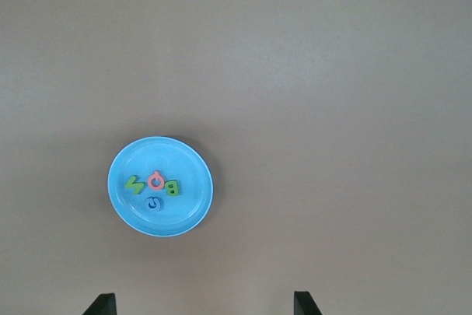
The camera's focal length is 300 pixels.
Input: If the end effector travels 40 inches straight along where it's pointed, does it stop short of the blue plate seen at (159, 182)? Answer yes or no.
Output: No
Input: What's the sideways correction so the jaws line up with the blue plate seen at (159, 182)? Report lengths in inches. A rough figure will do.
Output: 4 inches left
